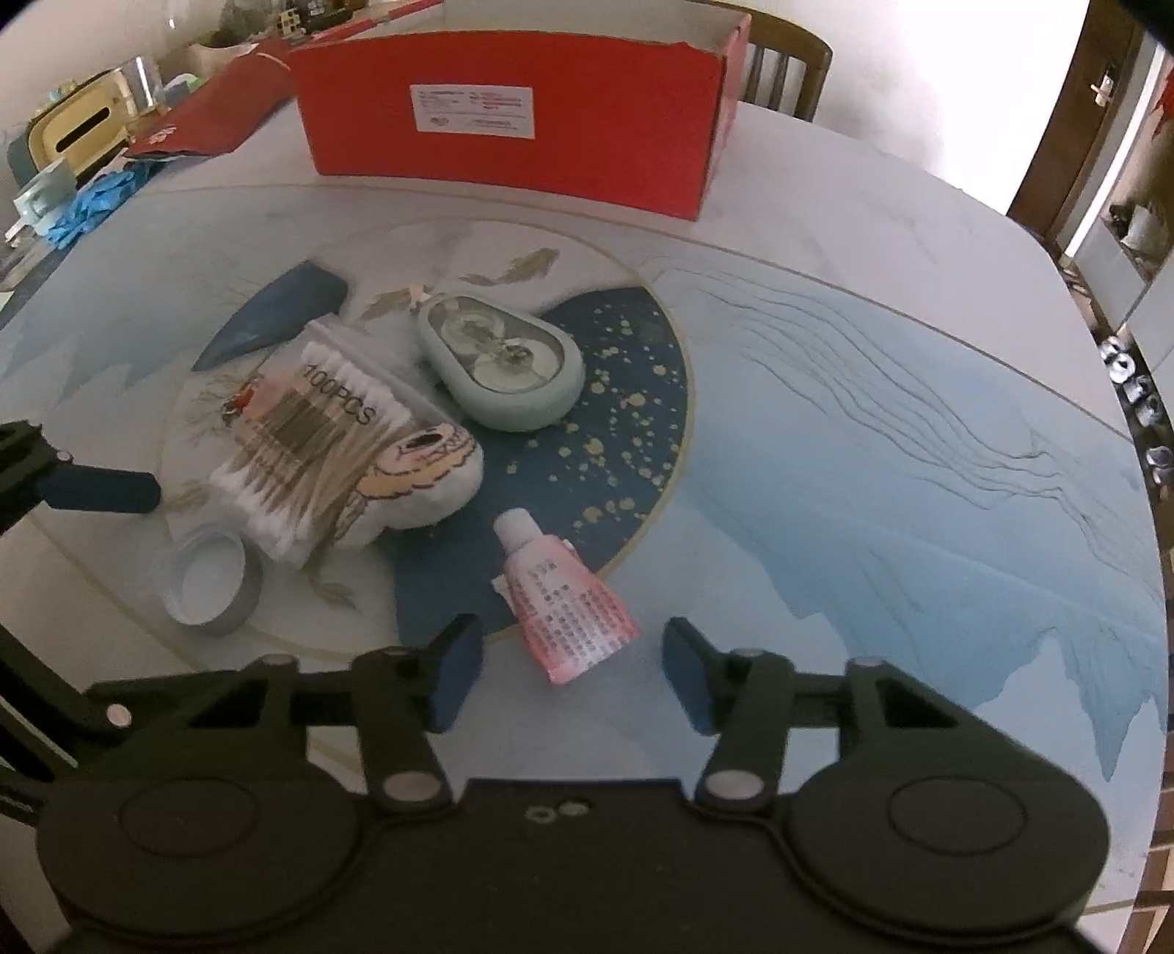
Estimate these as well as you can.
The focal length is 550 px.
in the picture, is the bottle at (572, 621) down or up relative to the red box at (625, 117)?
Down
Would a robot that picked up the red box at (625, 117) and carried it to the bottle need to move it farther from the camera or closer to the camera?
Closer
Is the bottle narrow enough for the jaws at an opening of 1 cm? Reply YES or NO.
NO
